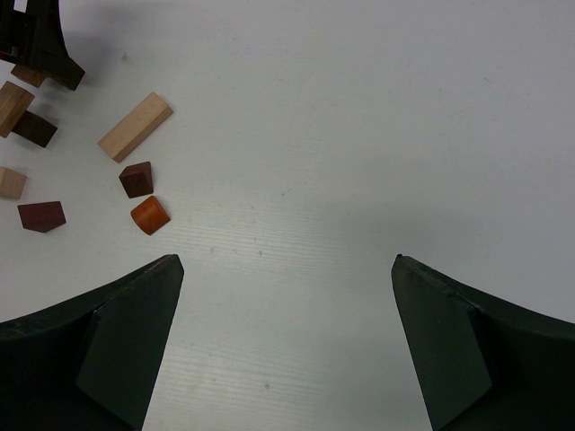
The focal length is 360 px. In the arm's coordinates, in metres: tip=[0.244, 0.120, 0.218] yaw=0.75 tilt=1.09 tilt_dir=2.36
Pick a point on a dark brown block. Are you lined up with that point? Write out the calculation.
Dark brown block: pixel (42, 217)
Where the gripper would land if lowered vertically: (305, 284)
Offset right in the image ≈ -0.288 m
Offset up in the image ≈ 0.073 m
Image right, in the arm's axes = (cos(yaw), sin(yaw)) = (cos(0.75), sin(0.75)) = (0.732, 0.682)
Image up, in the arm's axes = (-sin(yaw), cos(yaw)) = (-0.682, 0.732)
Move = offset right * image right + offset up * image up = -0.288 * (0.732, 0.682) + 0.073 * (-0.682, 0.732) = (-0.261, -0.143) m
Goal = tip + move = (0.244, 0.120) + (-0.261, -0.143) = (-0.017, -0.023) m
Length of the move = sqrt((-0.261)^2 + (-0.143)^2) = 0.298 m
Lined up (within 0.02 m)? 0.298 >= 0.02, so no
